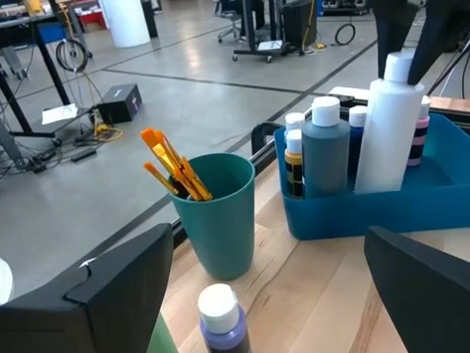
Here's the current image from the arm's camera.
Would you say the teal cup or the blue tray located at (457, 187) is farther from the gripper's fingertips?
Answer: the blue tray
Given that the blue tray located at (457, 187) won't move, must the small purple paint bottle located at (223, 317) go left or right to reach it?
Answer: right
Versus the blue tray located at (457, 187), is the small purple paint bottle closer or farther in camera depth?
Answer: closer
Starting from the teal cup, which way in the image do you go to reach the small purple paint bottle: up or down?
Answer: down
